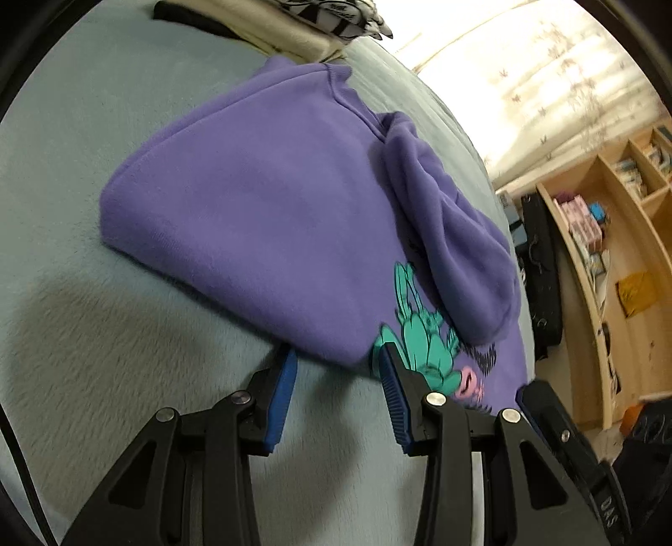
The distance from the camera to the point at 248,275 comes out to 97 mm.
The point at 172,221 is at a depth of 82 mm.
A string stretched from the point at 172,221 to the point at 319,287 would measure 70 mm.
